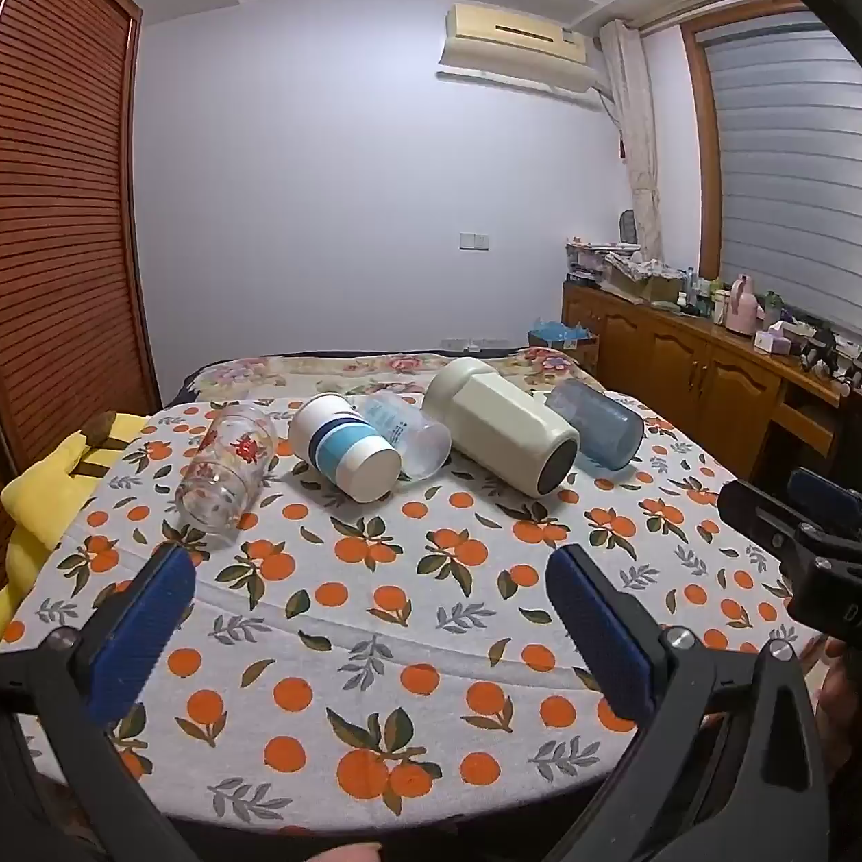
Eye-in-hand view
the big cream cup at pixel 503,424 breadth: 75 millimeters
closer to viewer the yellow plush toy at pixel 47,493 vs the big cream cup at pixel 503,424: the big cream cup
which nearer the blue-grey translucent cup at pixel 602,424 vs the orange-print cloth at pixel 376,630: the orange-print cloth
Euclidean the yellow plush toy at pixel 47,493–the blue-grey translucent cup at pixel 602,424: 664 millimeters
